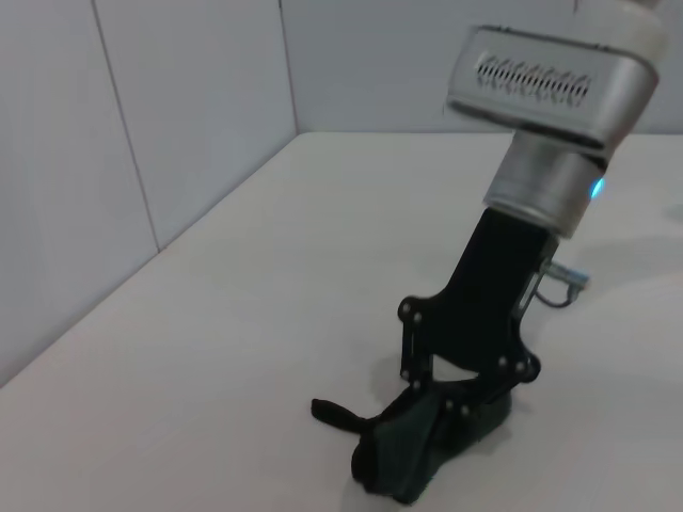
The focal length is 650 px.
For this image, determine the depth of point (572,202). 14.4 in
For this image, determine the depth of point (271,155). 36.0 in
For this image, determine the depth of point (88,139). 22.5 in
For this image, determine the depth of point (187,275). 25.1 in
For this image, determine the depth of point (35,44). 19.8 in
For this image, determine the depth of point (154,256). 26.7 in
